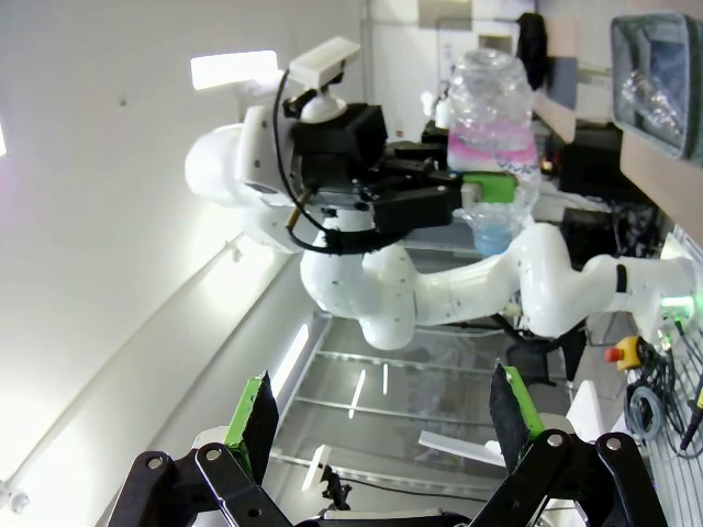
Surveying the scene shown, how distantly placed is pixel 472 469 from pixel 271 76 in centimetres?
339.5

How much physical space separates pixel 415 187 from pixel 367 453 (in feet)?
10.770

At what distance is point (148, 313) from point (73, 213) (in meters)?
0.632

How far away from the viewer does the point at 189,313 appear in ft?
6.640

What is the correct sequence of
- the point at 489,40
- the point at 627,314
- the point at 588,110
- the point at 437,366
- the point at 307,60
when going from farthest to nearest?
the point at 489,40
the point at 437,366
the point at 588,110
the point at 627,314
the point at 307,60

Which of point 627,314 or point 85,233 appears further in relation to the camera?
point 627,314

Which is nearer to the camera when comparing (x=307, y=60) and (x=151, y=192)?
(x=307, y=60)

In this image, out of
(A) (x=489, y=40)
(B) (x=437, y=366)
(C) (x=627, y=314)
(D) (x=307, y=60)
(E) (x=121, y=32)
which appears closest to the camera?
(D) (x=307, y=60)

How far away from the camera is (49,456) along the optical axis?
3.694 feet

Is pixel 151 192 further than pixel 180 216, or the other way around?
pixel 180 216

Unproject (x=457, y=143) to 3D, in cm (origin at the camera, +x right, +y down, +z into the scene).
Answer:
(7.6, -9.0, 26.6)

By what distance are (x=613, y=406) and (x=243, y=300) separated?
2.596m

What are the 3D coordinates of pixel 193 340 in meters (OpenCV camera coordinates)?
(-0.849, 0.380, 2.083)

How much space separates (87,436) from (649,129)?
206.5cm

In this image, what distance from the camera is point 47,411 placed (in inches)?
45.07

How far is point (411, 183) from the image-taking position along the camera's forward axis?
30.1 centimetres

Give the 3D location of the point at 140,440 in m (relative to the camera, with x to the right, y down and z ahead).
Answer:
(-1.010, 0.820, 1.652)

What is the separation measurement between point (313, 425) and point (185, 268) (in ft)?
6.798

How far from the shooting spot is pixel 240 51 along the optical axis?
85.00 inches

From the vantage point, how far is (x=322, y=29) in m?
3.356

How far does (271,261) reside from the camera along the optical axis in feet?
9.481

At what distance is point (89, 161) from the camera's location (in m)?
1.286

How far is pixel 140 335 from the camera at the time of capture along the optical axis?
167.2 cm
